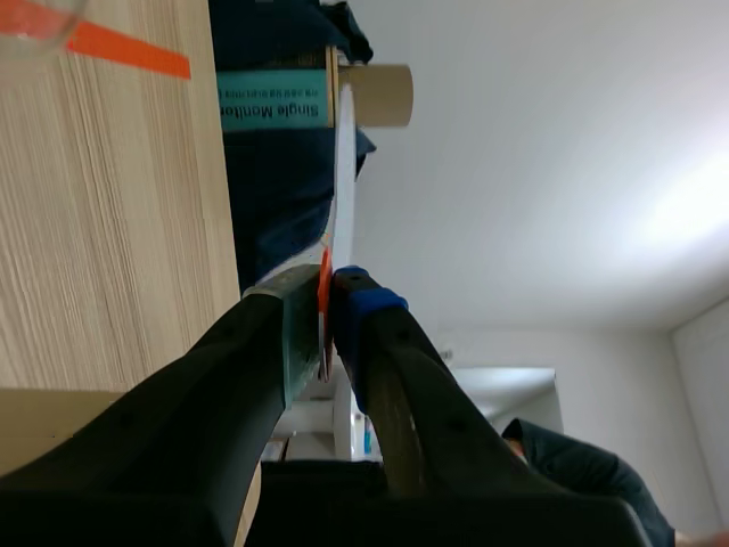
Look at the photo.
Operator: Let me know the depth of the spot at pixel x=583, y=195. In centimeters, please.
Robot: I'd estimate 144.3 centimeters.
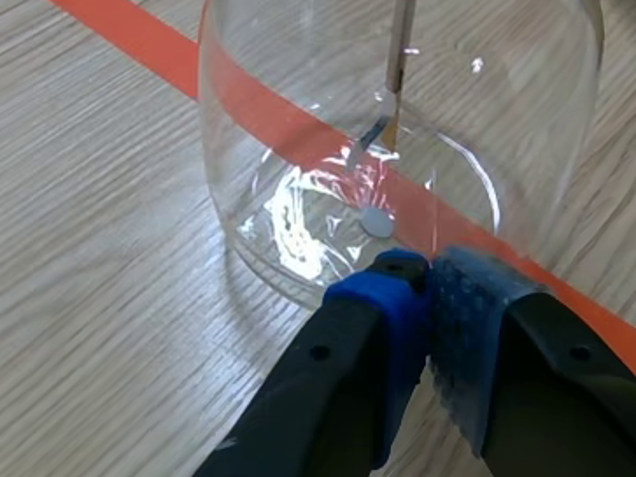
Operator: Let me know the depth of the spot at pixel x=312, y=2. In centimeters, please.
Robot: I'd estimate 12.8 centimeters.
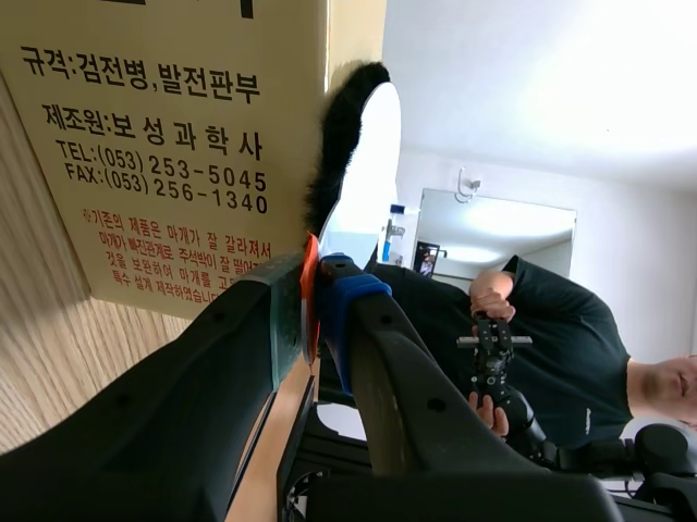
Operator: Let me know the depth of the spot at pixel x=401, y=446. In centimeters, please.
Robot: I'd estimate 6.4 centimeters.
